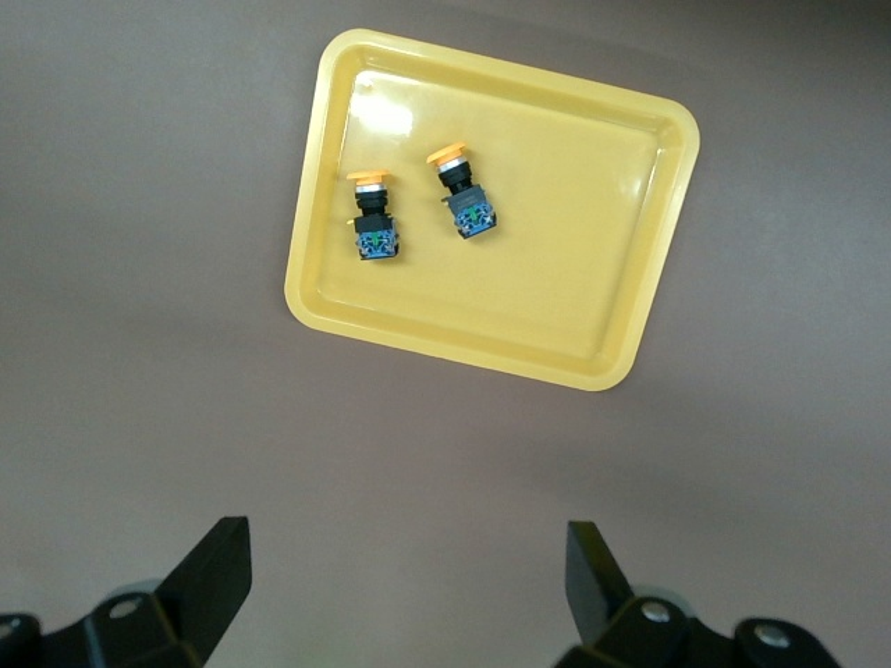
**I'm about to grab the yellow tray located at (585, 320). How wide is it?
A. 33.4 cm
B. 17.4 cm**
A

